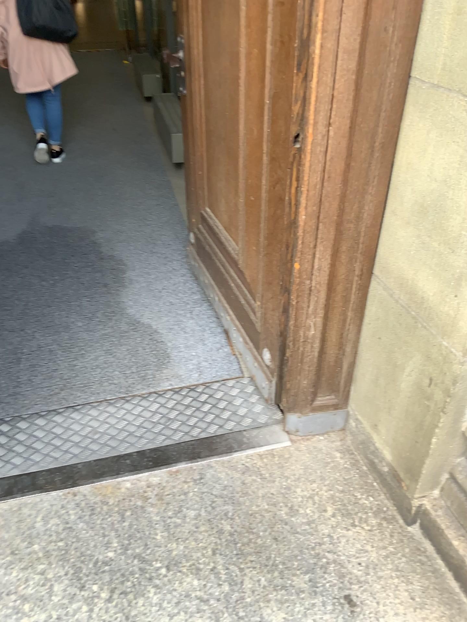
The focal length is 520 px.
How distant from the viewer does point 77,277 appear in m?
2.71

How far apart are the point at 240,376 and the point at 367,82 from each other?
4.04 feet

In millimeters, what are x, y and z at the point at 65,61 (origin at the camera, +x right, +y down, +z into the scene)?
(-1166, -1719, 3562)

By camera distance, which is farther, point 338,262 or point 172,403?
point 172,403

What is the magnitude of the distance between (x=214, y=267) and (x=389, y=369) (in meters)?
0.97

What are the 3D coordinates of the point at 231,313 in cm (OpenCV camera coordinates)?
(-1, 2, 208)

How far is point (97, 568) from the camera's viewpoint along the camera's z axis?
139 cm

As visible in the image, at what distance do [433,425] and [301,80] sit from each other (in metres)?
0.88

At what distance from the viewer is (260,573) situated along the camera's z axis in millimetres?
1383

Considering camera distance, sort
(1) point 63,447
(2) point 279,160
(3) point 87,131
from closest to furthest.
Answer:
(2) point 279,160, (1) point 63,447, (3) point 87,131

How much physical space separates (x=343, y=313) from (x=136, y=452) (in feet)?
2.70

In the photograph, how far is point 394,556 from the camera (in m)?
1.42

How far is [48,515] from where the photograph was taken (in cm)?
152

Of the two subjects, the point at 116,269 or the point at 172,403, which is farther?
the point at 116,269

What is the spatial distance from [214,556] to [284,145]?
1.12 metres

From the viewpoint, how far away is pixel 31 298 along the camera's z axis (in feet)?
8.36

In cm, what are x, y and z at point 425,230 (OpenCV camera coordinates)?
(43, -18, 116)

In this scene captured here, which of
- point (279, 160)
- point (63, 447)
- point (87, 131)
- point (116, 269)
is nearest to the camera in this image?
point (279, 160)

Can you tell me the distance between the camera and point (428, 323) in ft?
3.98

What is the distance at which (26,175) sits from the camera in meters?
3.88

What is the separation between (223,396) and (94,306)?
0.90 m

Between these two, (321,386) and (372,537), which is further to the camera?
(321,386)

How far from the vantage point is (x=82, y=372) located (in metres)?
2.11
